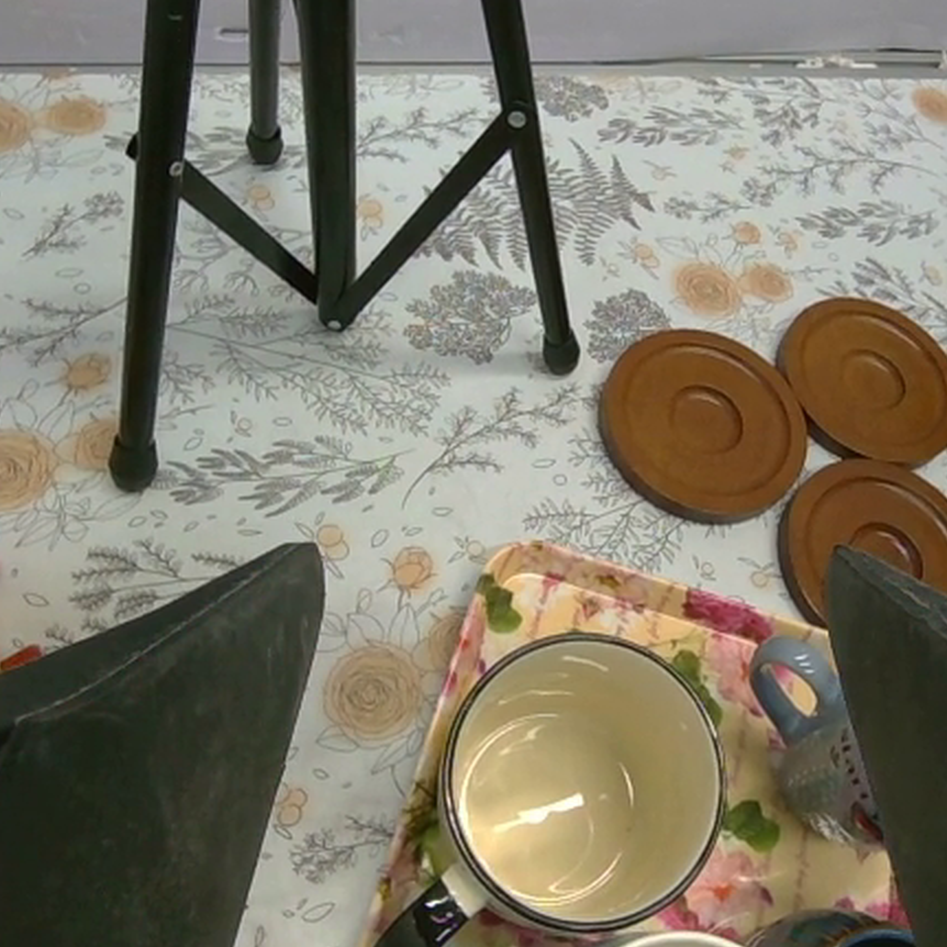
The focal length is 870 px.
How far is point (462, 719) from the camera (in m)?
0.27
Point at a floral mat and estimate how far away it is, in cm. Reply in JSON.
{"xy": [721, 614], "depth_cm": 38.9}
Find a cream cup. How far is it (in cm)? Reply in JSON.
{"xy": [583, 781], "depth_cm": 34.3}
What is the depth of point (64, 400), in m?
0.38
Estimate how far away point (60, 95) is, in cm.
45.6
